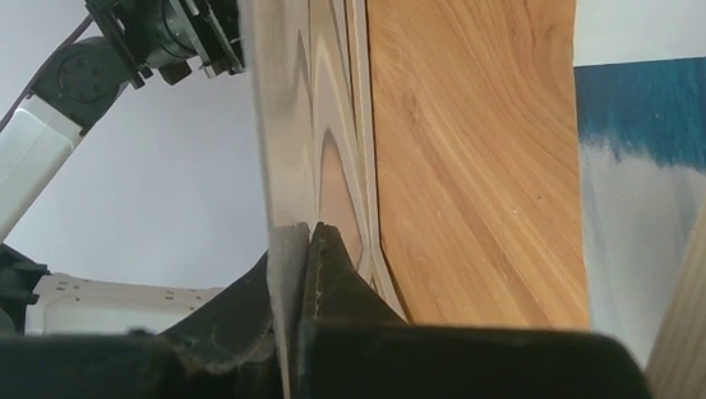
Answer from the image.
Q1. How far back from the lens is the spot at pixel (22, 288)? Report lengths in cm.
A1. I'd say 51.4 centimeters.

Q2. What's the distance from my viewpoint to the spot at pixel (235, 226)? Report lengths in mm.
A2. The depth is 891 millimeters.

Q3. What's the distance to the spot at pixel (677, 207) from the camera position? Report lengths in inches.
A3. Maybe 4.0 inches.

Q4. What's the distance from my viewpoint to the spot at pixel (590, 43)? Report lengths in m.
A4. Around 0.125 meters.

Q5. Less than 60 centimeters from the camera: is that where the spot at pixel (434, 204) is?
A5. Yes.

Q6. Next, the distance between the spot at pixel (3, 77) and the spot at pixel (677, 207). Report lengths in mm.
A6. Roughly 768 millimeters.

